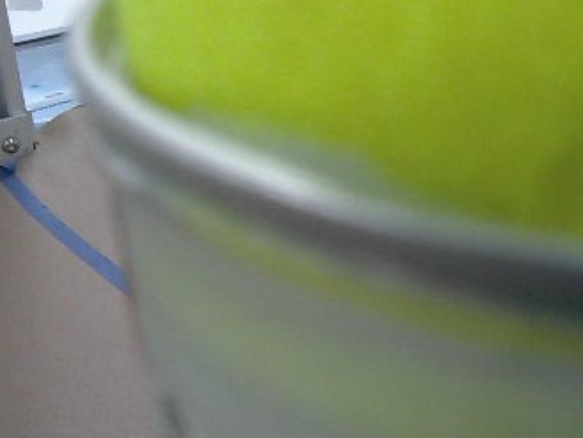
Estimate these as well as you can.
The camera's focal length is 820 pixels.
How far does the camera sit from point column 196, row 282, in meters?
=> 0.117 meters
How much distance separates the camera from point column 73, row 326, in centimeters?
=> 38.5 centimeters
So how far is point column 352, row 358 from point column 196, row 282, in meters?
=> 0.031 meters
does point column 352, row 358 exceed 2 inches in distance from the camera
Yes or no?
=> yes
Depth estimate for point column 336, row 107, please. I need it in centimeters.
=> 11.8 centimeters
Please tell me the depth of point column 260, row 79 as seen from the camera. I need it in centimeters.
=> 12.8 centimeters
